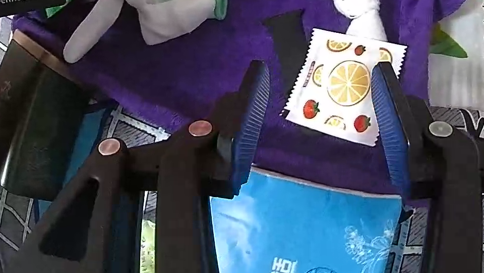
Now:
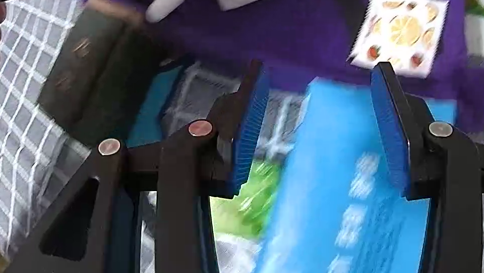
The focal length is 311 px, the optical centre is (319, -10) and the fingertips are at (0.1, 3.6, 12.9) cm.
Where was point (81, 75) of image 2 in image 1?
[7, 118]
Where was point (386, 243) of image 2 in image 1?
out of view
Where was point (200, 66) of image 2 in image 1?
[122, 112]
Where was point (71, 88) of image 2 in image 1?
[0, 131]
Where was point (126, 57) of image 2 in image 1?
[49, 100]
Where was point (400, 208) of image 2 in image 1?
out of view
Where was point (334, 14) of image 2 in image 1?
[268, 55]
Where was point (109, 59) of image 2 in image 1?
[32, 102]
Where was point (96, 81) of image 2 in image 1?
[22, 124]
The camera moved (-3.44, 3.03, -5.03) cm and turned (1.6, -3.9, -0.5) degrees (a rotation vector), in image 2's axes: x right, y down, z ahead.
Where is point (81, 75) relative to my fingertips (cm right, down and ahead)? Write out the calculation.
Match in image 1: (7, 118)
Lens distortion: too large to triangulate
Estimated depth ≈ 18.5 cm
Right of the camera ≈ -18.8 cm
Down from the camera ≈ 6.7 cm
From the fingertips = (right, down, depth) - fingertips = (-18.8, 6.7, 18.5) - (0.1, 3.6, 12.9) = (-18.9, 3.1, 5.6) cm
If I closed now, would that point be between the fingertips? no
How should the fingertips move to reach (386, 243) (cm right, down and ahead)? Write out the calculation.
Match in image 1: out of view, so can't triangulate
Estimated depth ≈ 11.3 cm
Right of the camera ≈ 3.3 cm
Down from the camera ≈ 12.4 cm
From the fingertips = (right, down, depth) - fingertips = (3.3, 12.4, 11.3) - (0.1, 3.6, 12.9) = (3.2, 8.8, -1.6) cm
If I closed now, would that point be between the fingertips? no
